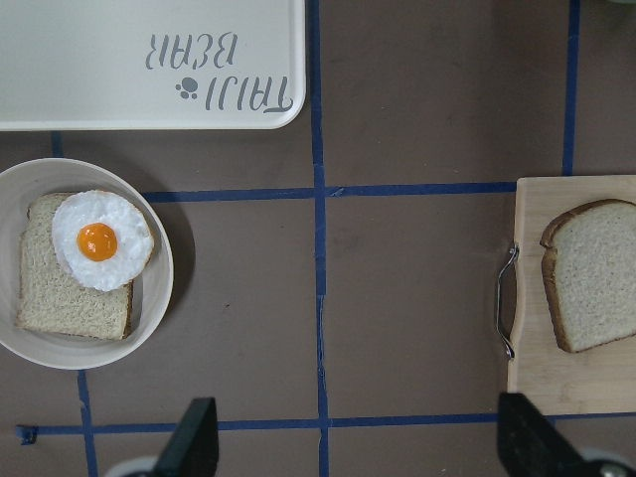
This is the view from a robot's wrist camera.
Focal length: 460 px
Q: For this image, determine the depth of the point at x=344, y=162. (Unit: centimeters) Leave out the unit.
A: 44
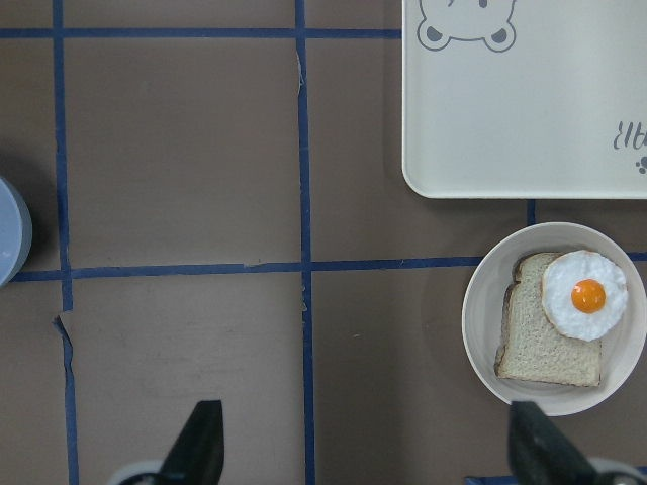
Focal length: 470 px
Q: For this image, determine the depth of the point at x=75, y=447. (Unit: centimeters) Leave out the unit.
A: 49
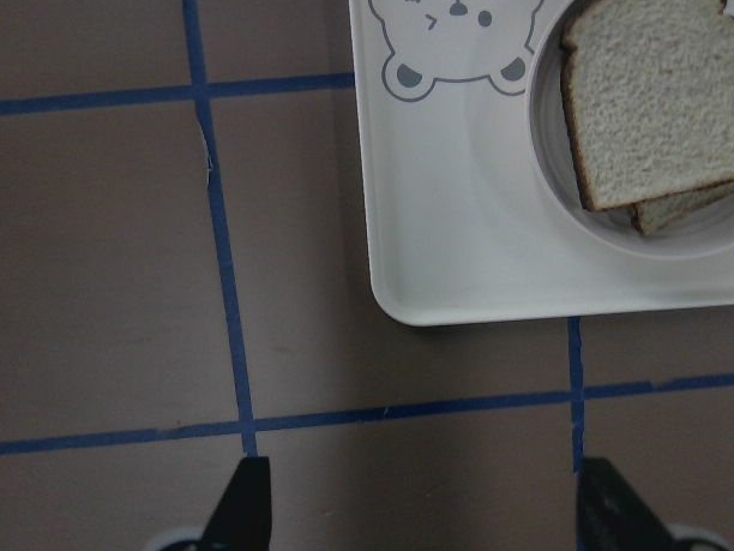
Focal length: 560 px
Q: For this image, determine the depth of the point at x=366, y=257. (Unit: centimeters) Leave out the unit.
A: 44
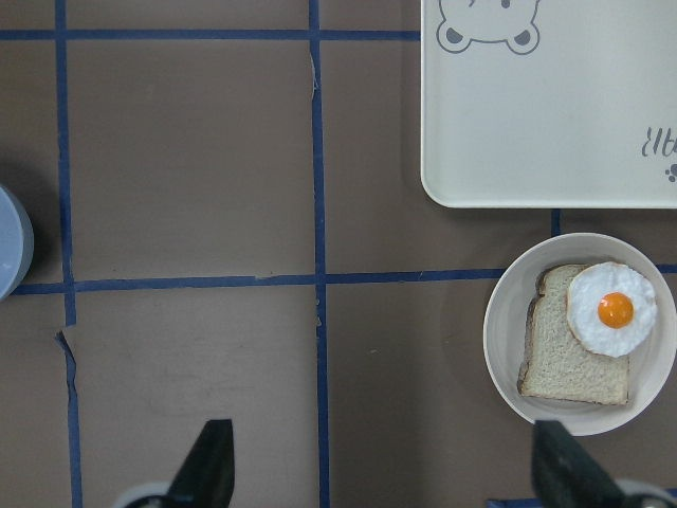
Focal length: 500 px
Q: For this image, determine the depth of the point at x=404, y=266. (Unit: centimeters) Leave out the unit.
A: 49
